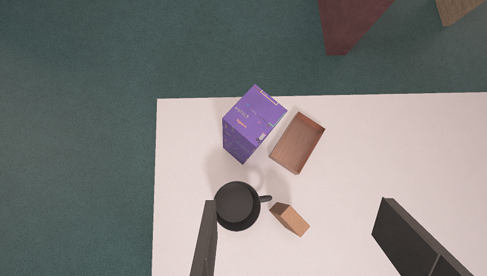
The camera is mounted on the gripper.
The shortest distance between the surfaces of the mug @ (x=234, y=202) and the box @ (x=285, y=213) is 2.6 cm.
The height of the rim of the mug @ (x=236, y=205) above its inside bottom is 11.1 cm.
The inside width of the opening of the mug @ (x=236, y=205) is 9.4 cm.
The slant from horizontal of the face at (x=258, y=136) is 0°.
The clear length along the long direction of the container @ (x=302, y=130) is 14.0 cm.
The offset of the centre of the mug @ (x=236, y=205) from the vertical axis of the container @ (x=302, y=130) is 22.2 cm.
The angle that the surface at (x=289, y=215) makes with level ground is 0°.
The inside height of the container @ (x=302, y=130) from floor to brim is 2.9 cm.
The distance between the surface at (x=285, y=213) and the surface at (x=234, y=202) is 14.9 cm.
